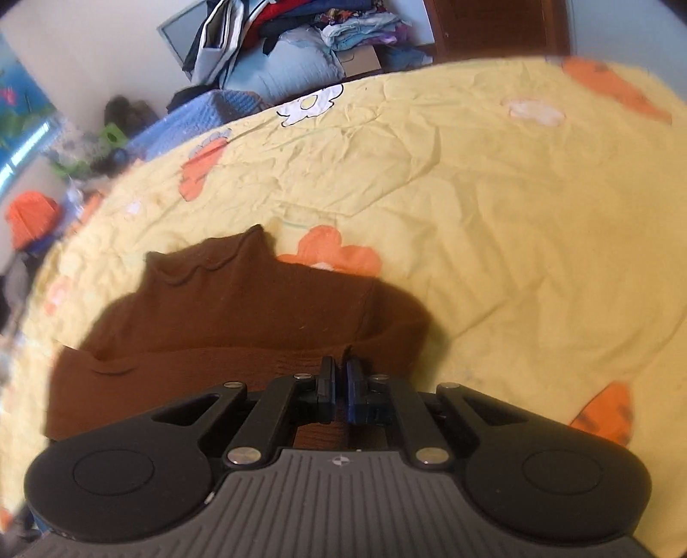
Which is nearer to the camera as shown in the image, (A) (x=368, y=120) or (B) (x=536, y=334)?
(B) (x=536, y=334)

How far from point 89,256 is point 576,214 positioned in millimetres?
669

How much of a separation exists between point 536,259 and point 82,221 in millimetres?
857

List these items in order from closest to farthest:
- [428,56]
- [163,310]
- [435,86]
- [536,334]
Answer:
[536,334] → [163,310] → [435,86] → [428,56]

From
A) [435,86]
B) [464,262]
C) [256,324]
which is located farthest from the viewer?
[435,86]

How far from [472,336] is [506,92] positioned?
0.28 metres

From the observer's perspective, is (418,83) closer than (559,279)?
No

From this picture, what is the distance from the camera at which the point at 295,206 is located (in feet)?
0.92

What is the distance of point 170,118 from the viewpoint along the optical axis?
2.373ft

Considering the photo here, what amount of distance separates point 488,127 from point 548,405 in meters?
0.24

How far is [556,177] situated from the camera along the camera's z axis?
19.2cm

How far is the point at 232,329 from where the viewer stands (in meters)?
0.22

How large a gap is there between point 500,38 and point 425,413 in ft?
7.68

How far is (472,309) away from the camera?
6.74 inches

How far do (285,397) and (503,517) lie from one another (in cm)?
6.3

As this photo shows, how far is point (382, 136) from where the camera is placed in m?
0.29

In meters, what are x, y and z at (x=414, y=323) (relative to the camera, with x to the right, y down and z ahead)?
(0.041, 0.019, 0.171)

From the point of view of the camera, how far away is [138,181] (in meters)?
0.53

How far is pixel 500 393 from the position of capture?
141 mm

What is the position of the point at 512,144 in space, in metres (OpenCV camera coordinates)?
(0.148, -0.122, 0.226)

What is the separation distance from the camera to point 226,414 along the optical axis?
0.241 ft

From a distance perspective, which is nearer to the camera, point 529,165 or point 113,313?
point 529,165

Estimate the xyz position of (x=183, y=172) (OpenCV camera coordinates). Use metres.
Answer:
(-0.247, -0.182, 0.440)
